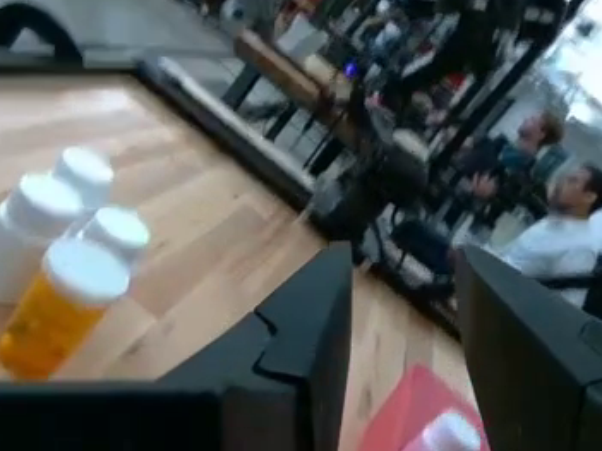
Dragging the orange-bodied bottle seen at [79, 283] to the right in the image: toward the centre or away from the centre?
Options: away from the centre | toward the centre
-> toward the centre
Rejecting the object shown higher in the frame, which of the orange-bodied bottle seen at [79, 283] or the cap seen at [42, 201] would be chosen?
Options: the orange-bodied bottle | the cap
-> the orange-bodied bottle
One statement says the cap seen at [42, 201] is right of the image centre; another says it is left. Which should be accepted, the second or the first?
Options: the second | the first
-> the second
